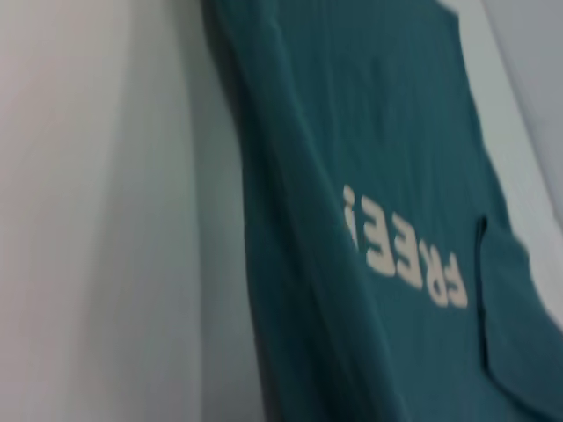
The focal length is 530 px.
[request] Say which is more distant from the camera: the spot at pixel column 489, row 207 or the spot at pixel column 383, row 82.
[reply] Of the spot at pixel column 489, row 207 and the spot at pixel column 383, row 82, the one sitting further away is the spot at pixel column 489, row 207.
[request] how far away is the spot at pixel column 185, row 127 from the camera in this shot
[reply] From the lens, the spot at pixel column 185, row 127 is about 25.4cm away.
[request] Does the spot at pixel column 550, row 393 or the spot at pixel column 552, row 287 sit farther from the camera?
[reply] Between the spot at pixel column 550, row 393 and the spot at pixel column 552, row 287, the more distant from the lens is the spot at pixel column 552, row 287.
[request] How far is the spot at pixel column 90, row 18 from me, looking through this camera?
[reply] The depth of the spot at pixel column 90, row 18 is 23.2cm.
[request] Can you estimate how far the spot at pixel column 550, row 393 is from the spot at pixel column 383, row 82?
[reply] The vector from the spot at pixel column 383, row 82 to the spot at pixel column 550, row 393 has a length of 32.4cm.
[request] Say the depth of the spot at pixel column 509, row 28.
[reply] From the lens, the spot at pixel column 509, row 28 is about 105.4cm away.
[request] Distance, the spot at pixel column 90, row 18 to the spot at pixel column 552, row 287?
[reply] Measured in 3D, the distance from the spot at pixel column 90, row 18 to the spot at pixel column 552, row 287 is 66.7cm.
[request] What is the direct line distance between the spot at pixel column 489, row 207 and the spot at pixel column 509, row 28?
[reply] Going straight from the spot at pixel column 489, row 207 to the spot at pixel column 509, row 28 covers 61.4cm.
